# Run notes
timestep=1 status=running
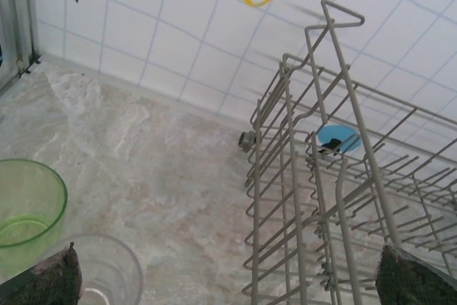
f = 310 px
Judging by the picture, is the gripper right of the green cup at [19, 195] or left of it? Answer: right
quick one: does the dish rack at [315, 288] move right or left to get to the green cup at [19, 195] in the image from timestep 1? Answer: left
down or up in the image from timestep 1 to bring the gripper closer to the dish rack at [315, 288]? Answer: down
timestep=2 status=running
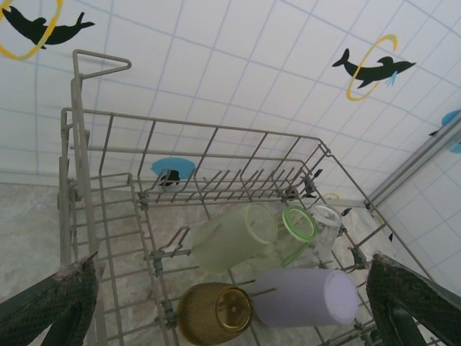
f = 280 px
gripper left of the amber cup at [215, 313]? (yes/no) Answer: no
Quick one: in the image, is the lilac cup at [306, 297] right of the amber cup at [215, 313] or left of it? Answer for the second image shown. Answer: right
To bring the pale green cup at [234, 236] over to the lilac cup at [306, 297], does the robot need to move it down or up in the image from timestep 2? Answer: down
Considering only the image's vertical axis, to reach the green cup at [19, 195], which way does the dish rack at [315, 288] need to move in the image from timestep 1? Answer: up
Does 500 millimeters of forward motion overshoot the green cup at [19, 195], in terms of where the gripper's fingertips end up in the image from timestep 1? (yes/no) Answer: yes
